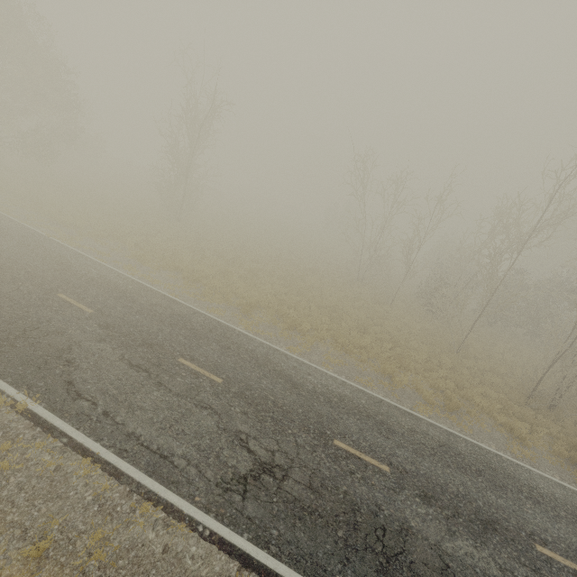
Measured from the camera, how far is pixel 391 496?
7.85 m

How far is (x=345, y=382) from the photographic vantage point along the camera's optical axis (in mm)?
12180

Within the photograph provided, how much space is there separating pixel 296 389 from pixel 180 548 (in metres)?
5.72

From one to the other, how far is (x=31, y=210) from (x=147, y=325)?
50.4ft

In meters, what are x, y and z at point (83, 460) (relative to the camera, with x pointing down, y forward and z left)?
(3.82, 6.41, 4.56)

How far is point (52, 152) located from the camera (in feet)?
82.1

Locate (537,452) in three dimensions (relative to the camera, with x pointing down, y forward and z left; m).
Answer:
(6.93, 12.21, -10.55)

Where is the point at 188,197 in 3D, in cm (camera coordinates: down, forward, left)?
(-780, 2483, 857)

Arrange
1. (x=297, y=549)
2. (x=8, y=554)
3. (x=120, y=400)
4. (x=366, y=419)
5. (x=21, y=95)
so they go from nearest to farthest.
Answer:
(x=8, y=554) < (x=297, y=549) < (x=120, y=400) < (x=366, y=419) < (x=21, y=95)

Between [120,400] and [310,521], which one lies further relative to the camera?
[120,400]

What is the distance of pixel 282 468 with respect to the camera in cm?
763

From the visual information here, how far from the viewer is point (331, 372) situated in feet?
41.2

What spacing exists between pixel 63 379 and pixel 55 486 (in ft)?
9.85

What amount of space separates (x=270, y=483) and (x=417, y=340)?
14934mm

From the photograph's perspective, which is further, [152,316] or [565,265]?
[565,265]

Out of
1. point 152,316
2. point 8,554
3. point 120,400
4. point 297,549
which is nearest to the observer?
point 8,554

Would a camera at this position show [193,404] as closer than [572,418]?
Yes

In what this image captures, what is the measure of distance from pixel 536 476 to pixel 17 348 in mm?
17938

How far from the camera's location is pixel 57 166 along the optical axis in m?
32.9

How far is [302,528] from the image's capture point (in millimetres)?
6492

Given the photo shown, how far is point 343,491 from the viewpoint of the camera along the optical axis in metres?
7.55

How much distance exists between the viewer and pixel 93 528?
18.2ft
